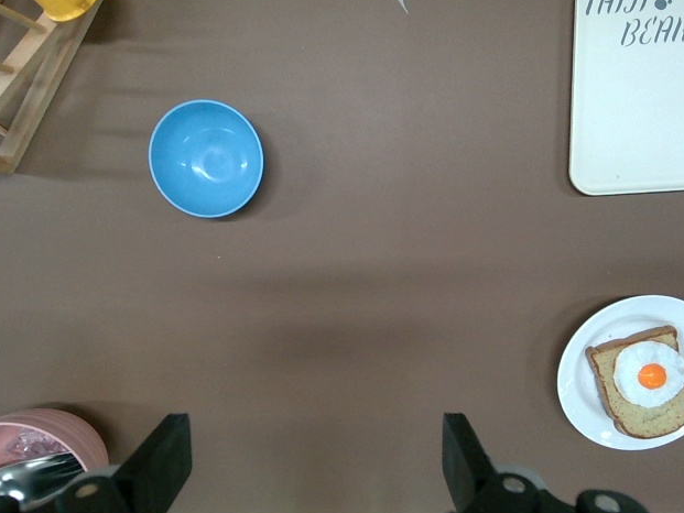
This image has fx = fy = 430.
Operator: distance camera the spot at x=588, y=500
(in centimeters) Tell me briefly.
Robot: 9.5 cm, roughly.
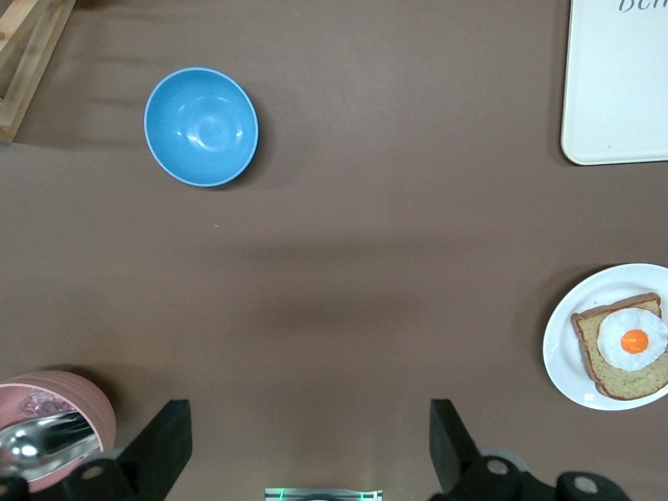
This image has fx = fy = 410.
Operator: distance camera the spot at x=6, y=366
(in centimeters) Tell me briefly.
Robot: 61.6 cm, roughly.
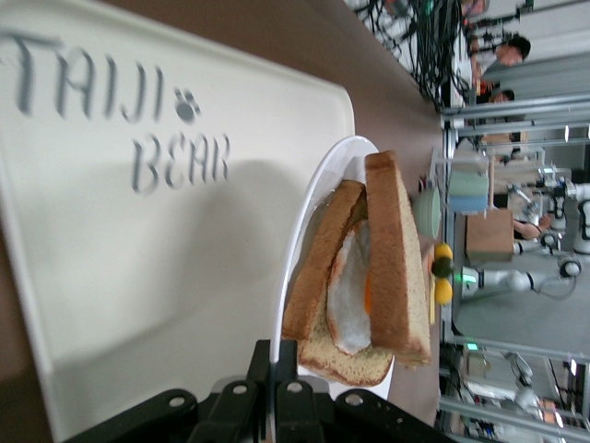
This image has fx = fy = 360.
Operator: distance camera the spot at x=420, y=362
(in centimeters) Tell me briefly.
Robot: 21.0 cm, roughly.
